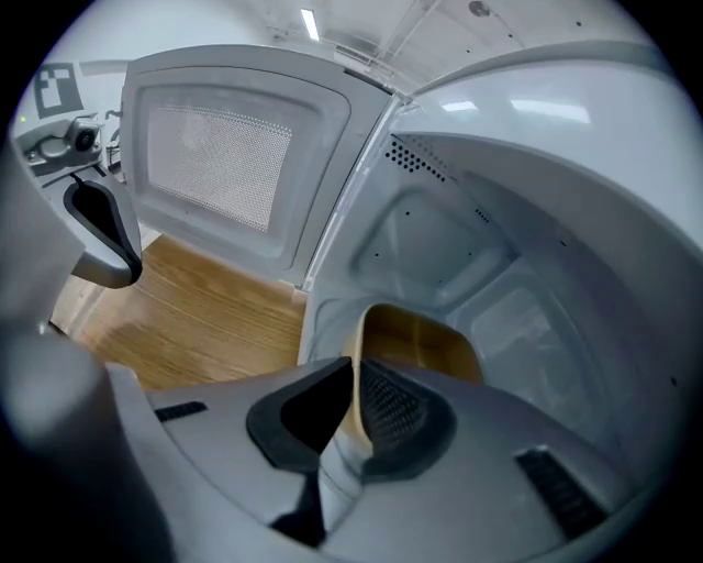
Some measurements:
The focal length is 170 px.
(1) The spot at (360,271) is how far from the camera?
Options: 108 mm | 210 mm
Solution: 210 mm
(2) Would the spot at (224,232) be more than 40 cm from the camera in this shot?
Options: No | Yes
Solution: No
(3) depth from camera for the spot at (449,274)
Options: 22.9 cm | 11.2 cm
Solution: 22.9 cm
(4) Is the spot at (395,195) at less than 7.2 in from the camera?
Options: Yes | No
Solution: Yes
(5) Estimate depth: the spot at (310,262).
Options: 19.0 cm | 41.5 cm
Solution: 19.0 cm
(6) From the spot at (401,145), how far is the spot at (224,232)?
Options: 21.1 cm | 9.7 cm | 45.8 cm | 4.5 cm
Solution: 21.1 cm
